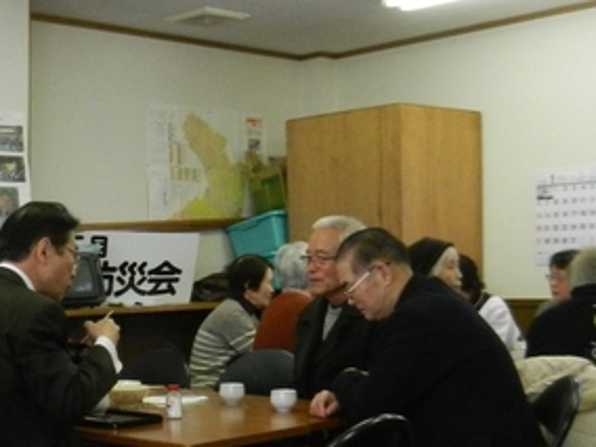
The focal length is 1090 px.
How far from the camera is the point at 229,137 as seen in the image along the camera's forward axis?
6.90 meters

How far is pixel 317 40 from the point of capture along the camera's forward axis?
6899mm

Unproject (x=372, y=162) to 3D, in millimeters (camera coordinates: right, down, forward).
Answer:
(420, -343, 6272)

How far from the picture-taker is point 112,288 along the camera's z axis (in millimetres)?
6024

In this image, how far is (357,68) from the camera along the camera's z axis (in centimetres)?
721

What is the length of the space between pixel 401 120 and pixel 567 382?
10.8 feet

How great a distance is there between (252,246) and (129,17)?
5.23ft

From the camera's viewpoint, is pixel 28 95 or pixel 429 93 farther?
pixel 429 93

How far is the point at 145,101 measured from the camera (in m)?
6.44

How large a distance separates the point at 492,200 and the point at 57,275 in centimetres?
399

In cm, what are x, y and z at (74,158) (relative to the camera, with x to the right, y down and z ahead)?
(-125, -36, 606)

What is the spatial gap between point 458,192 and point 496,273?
0.54 meters

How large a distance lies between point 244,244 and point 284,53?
134 centimetres

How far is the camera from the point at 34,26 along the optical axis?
19.2ft

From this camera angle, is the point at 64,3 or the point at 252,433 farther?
the point at 64,3

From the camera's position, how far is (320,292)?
3.97m

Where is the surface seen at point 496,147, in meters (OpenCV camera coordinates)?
(1.15, -0.44, 6.50)

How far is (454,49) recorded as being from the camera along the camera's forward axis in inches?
263

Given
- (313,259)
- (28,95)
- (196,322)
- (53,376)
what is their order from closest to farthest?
(53,376) < (313,259) < (28,95) < (196,322)

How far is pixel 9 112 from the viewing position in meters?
5.33

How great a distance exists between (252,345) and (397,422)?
184cm

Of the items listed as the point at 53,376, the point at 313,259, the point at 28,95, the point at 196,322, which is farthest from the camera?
the point at 196,322
